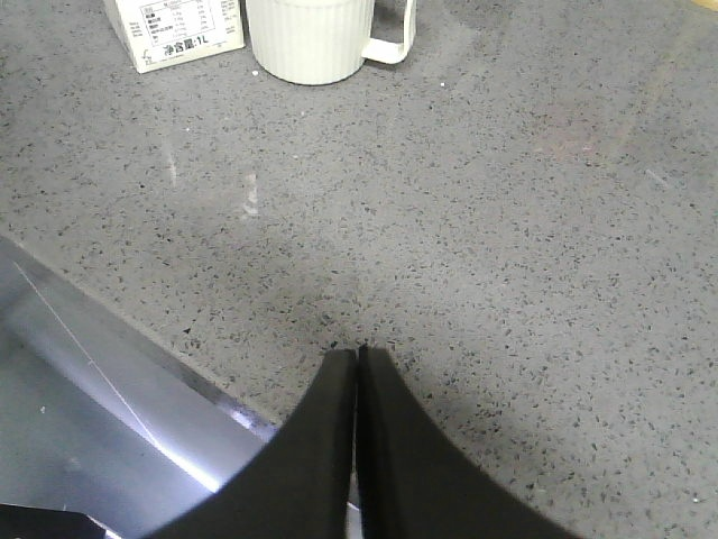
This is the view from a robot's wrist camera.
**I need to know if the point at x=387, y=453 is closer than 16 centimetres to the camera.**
yes

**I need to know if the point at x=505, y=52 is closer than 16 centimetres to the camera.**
no

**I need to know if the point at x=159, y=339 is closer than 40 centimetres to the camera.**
yes

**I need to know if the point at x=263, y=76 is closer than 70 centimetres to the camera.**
yes

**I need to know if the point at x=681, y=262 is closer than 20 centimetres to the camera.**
no

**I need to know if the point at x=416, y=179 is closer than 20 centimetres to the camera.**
no

